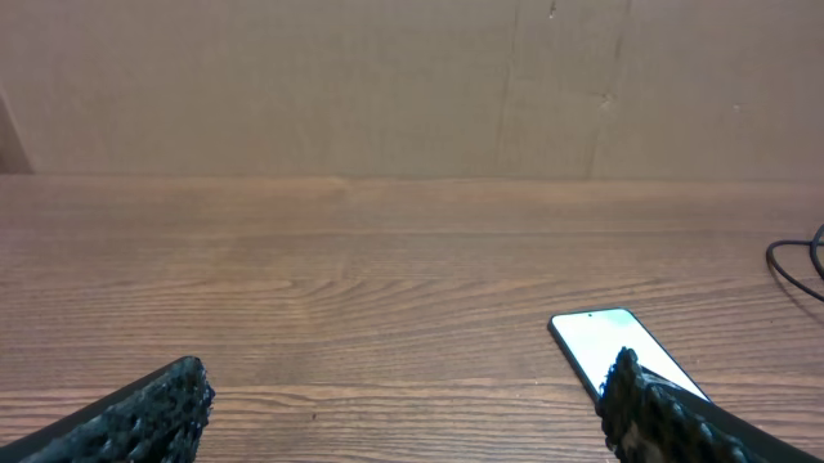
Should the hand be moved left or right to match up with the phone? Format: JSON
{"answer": "right"}
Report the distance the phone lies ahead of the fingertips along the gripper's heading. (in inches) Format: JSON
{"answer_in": 7.8}
